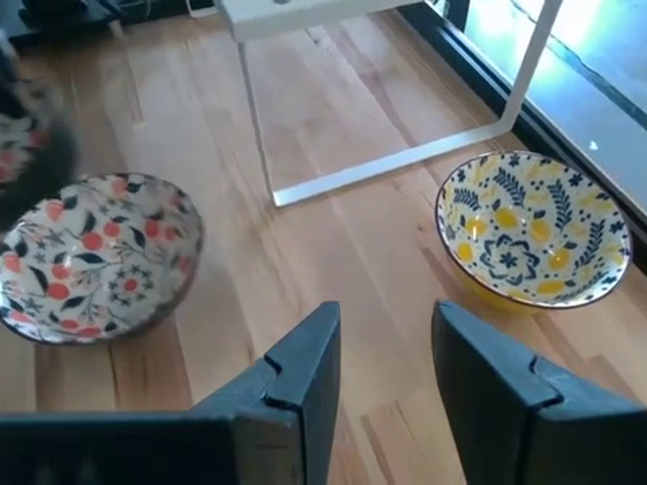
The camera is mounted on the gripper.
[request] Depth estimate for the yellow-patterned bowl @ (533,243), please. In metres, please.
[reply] 0.306 metres
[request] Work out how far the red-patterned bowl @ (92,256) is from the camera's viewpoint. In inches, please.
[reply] 12.3 inches
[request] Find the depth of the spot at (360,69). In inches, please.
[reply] 17.7 inches
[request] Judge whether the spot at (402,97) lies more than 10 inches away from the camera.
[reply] yes
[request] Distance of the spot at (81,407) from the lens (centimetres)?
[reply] 27.0 centimetres
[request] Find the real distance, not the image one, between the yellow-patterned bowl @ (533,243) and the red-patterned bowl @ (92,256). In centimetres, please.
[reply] 31.2 centimetres
